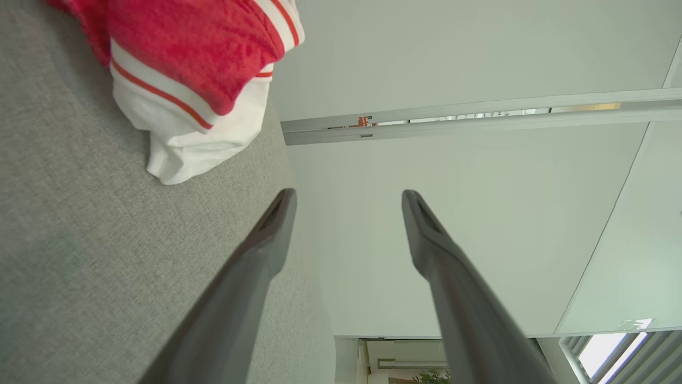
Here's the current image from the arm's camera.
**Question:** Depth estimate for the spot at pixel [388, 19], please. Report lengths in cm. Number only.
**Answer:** 58.7

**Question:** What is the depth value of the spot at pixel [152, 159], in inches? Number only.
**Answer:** 6.2

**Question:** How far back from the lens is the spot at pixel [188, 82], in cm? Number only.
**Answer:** 12.3

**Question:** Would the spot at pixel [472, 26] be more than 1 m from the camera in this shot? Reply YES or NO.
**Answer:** NO.

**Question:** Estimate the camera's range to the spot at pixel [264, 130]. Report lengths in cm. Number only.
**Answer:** 32.9

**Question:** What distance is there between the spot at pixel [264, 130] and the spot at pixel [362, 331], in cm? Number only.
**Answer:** 111.2

